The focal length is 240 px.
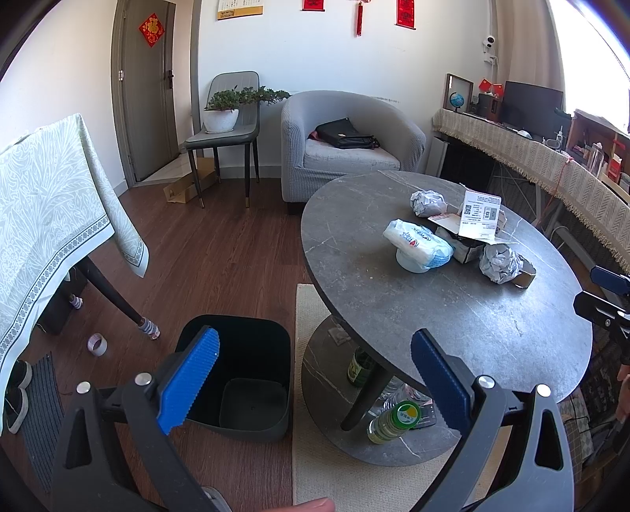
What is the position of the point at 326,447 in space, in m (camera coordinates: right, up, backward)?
(0.035, -0.471, -0.477)

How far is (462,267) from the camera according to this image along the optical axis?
0.232 meters

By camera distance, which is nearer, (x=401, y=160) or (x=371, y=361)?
(x=371, y=361)

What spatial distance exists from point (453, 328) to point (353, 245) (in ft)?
0.426

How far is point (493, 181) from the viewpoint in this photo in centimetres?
137.5

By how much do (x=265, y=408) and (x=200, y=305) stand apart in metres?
0.450

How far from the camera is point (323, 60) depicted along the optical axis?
117.8 centimetres

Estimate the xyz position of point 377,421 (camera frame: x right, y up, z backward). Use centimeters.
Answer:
(11.6, -29.1, -35.8)

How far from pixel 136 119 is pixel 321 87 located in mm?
1719

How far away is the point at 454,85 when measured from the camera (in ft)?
3.881

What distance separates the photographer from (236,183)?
1.649 meters

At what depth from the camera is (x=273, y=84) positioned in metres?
1.287

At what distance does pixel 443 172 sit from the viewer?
1.404m

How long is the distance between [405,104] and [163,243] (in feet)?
5.831

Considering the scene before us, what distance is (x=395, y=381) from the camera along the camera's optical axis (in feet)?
1.253

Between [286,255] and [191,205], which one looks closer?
[286,255]

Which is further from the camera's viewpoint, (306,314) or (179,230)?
(179,230)

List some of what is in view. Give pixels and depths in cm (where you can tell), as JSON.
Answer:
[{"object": "cardboard tape core", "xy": [526, 276]}, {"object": "soft white-and-blue plastic pack", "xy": [419, 244], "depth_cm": 19.9}, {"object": "open cardboard box", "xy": [469, 232], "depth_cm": 23.0}, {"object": "round counter", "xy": [473, 315], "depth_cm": 18.1}, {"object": "green-capped bottle", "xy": [394, 422], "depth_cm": 29.7}, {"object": "black plastic bin", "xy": [256, 351], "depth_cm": 52.2}]
